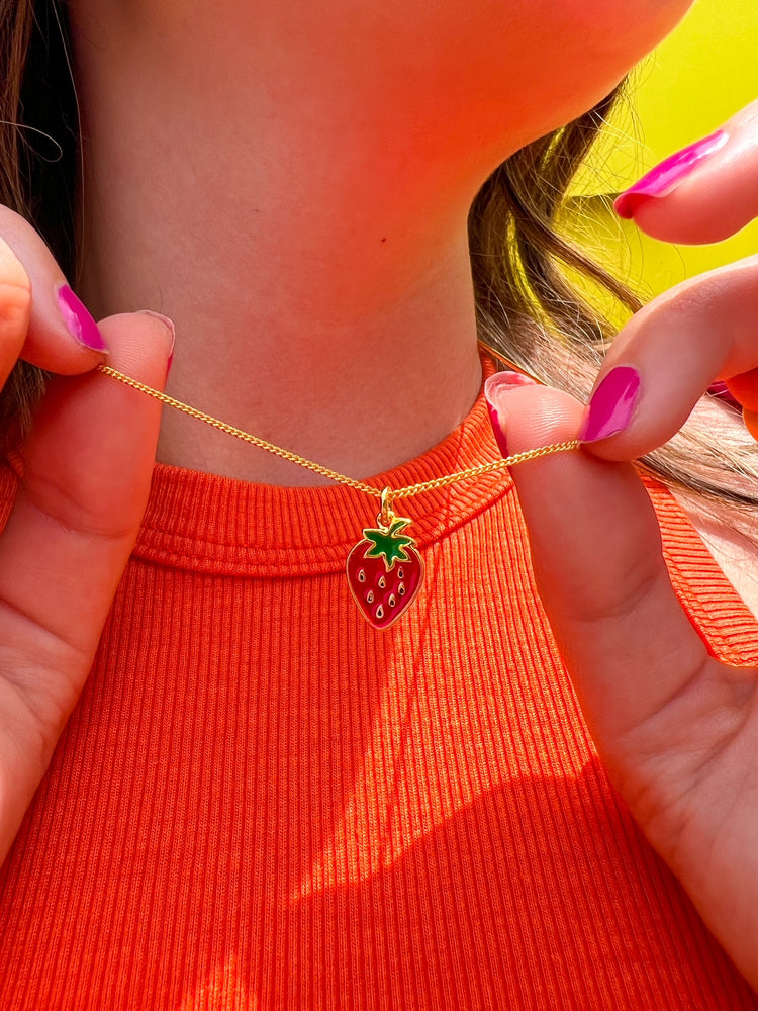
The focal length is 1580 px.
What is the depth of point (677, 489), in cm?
30.9
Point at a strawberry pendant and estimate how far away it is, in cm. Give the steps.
Position in the image: (385, 568)
Opposite edges: (380, 628), (388, 488)
Size in pixels = sqrt((388 - 380)^2 + (628 - 488)^2) = 140 px
Physical size ≈ 2.2 cm
Depth = focal length * physical size / size in pixels = 1580 * 2.2 / 140 = 24.8 cm
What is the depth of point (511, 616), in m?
0.268
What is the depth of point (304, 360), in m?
0.278
